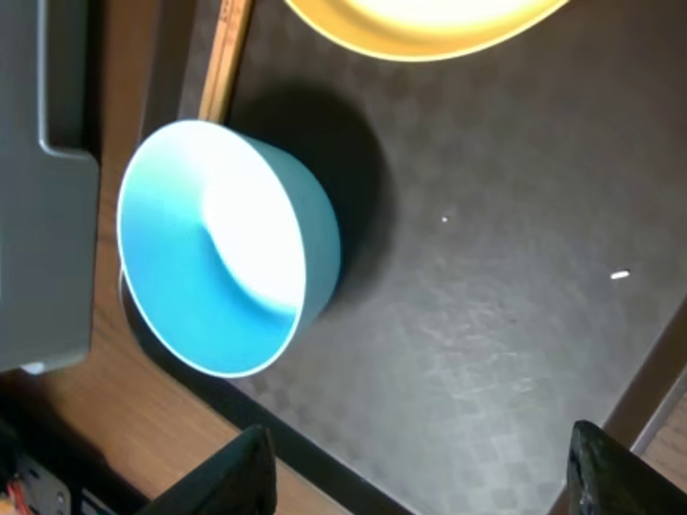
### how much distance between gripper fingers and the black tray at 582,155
15.0 centimetres

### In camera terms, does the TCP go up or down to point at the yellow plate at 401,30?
up

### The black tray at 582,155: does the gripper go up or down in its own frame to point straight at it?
up

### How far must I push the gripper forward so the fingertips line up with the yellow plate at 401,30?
16.7 centimetres

